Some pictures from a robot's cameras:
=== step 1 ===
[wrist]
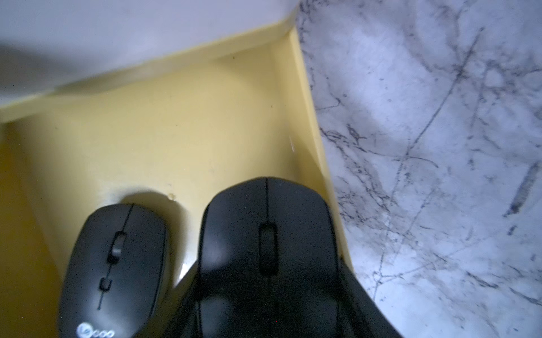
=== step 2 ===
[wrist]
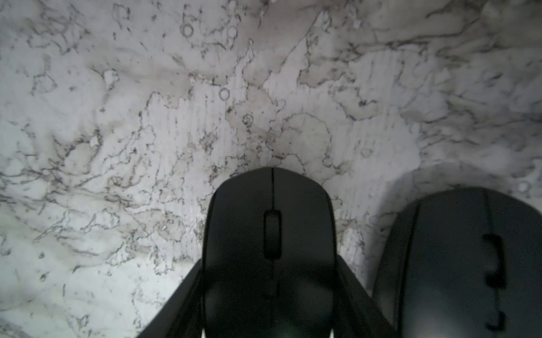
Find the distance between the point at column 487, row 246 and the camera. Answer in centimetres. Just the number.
7.3
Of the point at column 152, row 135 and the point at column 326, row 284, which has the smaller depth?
point at column 326, row 284
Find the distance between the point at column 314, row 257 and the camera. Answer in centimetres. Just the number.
7.3
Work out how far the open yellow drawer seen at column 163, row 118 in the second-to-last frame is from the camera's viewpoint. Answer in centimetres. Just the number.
12.8
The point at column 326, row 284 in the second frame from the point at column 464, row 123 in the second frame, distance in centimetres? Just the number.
8.7
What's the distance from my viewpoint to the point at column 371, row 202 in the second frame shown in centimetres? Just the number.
9.2
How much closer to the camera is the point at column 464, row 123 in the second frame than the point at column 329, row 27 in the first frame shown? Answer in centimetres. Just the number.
5.3
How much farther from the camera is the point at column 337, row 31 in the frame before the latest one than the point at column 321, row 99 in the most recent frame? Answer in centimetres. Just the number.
4.9
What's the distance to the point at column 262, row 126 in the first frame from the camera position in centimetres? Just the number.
13.5
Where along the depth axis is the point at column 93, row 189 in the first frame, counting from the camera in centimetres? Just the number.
12.9
